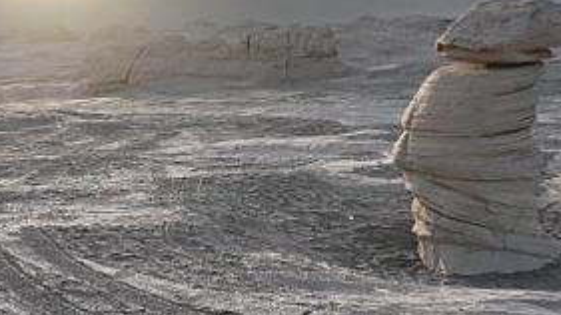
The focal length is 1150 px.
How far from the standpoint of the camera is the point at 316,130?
49.2ft

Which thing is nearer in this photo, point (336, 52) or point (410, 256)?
point (410, 256)

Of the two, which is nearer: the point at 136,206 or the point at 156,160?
the point at 136,206

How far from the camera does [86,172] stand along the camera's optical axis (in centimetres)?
1220

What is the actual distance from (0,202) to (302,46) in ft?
41.9

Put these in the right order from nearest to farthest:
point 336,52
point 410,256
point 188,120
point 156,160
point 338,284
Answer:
point 338,284 < point 410,256 < point 156,160 < point 188,120 < point 336,52

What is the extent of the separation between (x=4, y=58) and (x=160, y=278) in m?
25.9

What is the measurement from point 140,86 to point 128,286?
49.6 ft

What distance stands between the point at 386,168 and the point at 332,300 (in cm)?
470

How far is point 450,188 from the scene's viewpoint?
8651 millimetres

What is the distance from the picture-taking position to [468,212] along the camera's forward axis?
8.56m

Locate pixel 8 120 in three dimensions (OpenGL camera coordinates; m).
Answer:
(-3.90, 0.53, -16.86)

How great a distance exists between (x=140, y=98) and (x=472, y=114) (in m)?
12.7

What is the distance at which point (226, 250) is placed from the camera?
8.62 m

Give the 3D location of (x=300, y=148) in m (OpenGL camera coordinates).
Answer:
(0.23, 0.10, -13.30)

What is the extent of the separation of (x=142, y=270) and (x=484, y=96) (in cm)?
276

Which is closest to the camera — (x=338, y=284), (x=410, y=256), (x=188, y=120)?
(x=338, y=284)

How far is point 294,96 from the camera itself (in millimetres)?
19725

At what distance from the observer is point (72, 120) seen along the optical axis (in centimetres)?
1694

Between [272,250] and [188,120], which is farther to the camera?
[188,120]

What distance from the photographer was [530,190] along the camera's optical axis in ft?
28.4

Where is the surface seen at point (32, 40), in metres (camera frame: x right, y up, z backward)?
(-8.19, 3.87, -38.85)

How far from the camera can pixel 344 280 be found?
782cm
